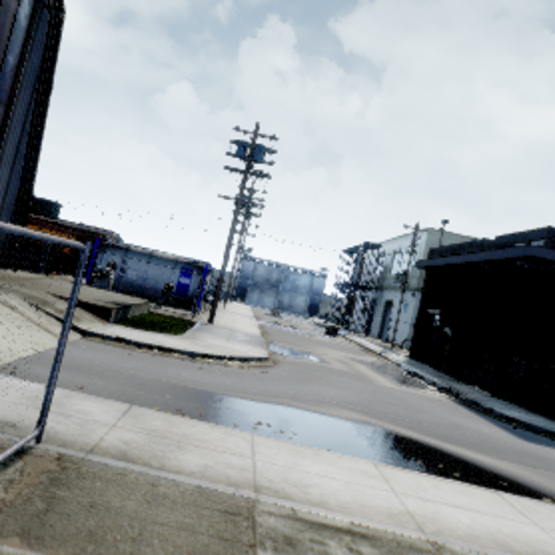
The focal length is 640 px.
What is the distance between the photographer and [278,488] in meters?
7.46

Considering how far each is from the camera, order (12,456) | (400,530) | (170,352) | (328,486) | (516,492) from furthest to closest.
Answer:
(170,352) > (516,492) > (328,486) > (400,530) > (12,456)

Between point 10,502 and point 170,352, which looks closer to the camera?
point 10,502

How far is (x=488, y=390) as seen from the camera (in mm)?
29224

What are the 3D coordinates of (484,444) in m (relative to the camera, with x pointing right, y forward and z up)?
(4.77, 15.54, -3.81)

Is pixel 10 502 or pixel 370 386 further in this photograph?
pixel 370 386

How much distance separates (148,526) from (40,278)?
73.7 ft

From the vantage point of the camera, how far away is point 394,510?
25.4 feet

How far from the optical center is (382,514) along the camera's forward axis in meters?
7.47

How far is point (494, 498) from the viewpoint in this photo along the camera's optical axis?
9550 millimetres

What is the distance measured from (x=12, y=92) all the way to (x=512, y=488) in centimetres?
2074

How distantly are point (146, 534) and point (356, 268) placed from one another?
201 ft

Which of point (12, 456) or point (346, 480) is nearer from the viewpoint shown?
point (12, 456)

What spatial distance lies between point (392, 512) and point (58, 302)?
14311 millimetres

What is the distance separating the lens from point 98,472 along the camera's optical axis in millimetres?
6496

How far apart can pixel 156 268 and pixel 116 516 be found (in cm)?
3285

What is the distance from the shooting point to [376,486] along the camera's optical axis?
8.60m

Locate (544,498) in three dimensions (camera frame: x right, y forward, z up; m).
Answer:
(4.43, 11.29, -3.64)

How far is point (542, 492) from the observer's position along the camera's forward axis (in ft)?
38.6

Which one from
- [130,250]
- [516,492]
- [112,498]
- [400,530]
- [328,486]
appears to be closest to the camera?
[112,498]

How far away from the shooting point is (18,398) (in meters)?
8.51

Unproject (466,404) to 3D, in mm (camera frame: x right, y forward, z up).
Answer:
(6637, 23540, -4398)

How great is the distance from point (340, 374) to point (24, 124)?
15.9 m
